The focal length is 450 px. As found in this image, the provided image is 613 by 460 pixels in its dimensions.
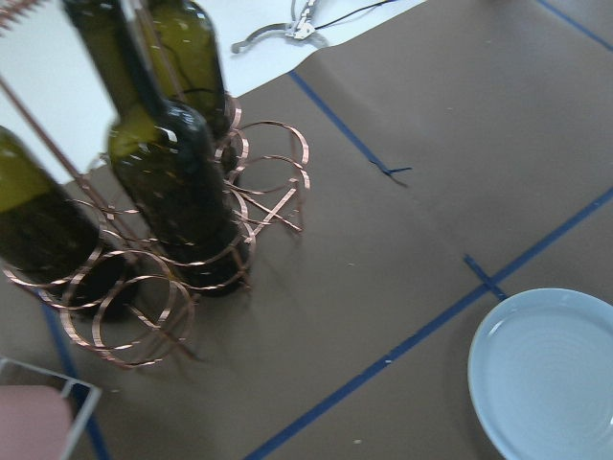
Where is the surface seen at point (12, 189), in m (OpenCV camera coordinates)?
(-0.221, -0.033, 0.334)

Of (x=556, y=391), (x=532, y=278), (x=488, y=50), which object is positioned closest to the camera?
(x=556, y=391)

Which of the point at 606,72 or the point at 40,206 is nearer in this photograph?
the point at 40,206

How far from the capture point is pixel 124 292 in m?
0.463

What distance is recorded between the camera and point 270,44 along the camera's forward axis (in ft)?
2.244

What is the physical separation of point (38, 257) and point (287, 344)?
0.239 metres

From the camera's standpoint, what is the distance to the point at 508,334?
0.445 m

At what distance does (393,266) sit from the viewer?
0.488 metres

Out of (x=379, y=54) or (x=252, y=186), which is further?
(x=379, y=54)

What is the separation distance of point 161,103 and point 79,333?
286 mm

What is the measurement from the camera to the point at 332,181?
54.1cm

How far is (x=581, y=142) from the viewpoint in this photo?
563mm

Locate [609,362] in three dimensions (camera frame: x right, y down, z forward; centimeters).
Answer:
(29.5, 12.7, 43.2)

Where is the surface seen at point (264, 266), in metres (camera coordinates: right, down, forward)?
(-0.046, 0.038, 0.490)

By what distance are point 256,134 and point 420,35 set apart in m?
0.297

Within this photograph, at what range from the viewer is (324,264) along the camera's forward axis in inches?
19.30

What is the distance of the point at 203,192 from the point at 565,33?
0.618 metres

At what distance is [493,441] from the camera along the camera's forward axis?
39.4cm

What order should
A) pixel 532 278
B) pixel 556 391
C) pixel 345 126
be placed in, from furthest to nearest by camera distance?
pixel 345 126, pixel 532 278, pixel 556 391

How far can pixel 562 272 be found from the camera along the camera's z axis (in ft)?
1.578

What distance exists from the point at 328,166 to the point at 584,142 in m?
0.327

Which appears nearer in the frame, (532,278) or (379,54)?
(532,278)

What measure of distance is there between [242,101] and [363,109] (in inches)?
6.44
